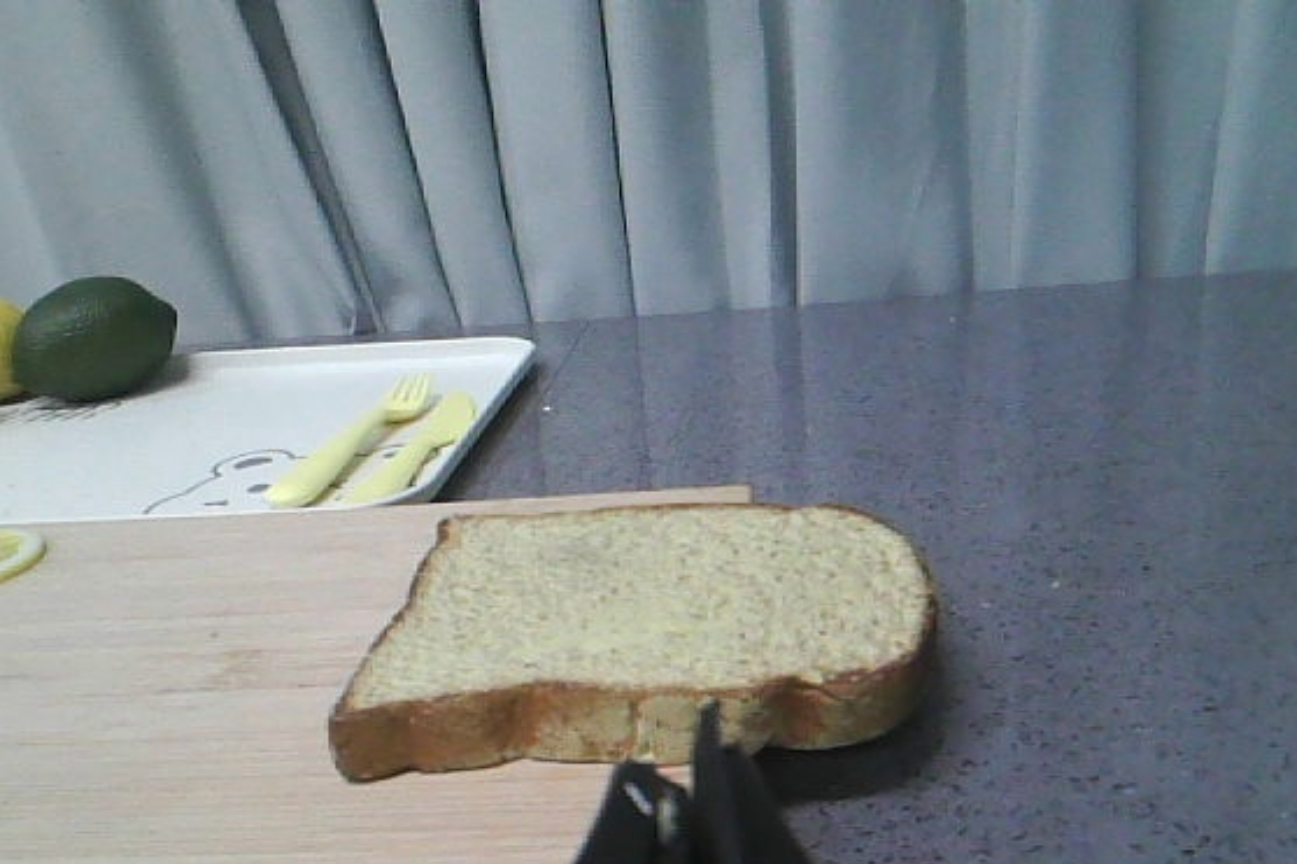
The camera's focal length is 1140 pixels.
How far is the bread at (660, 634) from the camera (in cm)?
28.2
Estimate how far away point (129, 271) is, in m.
0.785
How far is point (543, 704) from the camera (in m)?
0.262
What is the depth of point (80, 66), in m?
0.726
